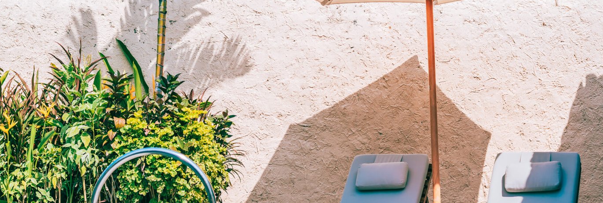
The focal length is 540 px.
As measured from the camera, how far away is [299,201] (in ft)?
15.7

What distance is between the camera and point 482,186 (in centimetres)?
467

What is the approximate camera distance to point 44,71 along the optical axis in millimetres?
4965

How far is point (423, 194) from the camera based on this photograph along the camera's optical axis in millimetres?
3991

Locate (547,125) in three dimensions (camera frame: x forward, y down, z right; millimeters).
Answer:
(4646, 210, 2112)

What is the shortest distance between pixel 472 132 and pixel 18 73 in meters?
4.13

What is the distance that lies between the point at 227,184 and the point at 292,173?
0.87 meters

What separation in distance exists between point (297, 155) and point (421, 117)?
3.80 ft

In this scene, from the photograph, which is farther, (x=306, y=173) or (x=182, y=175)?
(x=306, y=173)

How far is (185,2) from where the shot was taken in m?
5.04

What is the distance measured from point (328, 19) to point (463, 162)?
1.75m

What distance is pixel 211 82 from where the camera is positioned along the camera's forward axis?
4.95 metres

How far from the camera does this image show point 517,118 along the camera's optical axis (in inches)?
185

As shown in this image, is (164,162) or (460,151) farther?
(460,151)

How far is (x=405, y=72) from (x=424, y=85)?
21 cm

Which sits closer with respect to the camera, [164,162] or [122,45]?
[164,162]

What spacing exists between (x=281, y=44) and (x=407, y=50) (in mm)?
1137

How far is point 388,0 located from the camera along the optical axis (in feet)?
13.8

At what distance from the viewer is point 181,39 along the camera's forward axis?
16.4ft

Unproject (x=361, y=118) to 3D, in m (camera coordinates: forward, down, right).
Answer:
(4.83, 0.15, 0.54)

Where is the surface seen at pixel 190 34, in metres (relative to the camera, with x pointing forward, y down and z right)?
(5.01, -0.63, -1.04)
